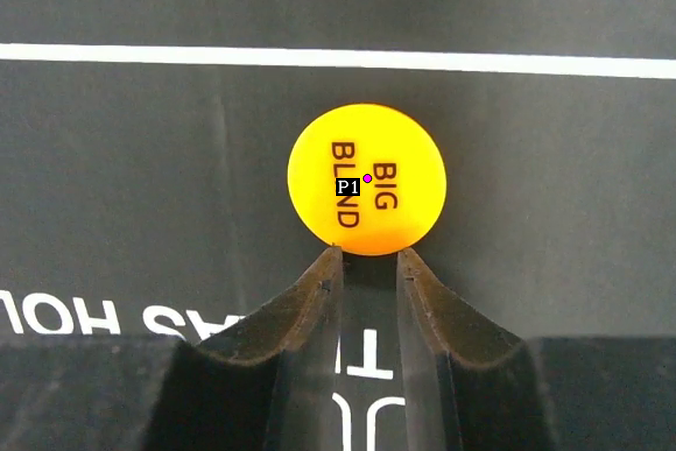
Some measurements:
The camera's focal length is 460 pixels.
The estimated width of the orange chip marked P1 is 1.9 inches.
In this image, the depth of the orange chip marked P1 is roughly 5.5 inches.
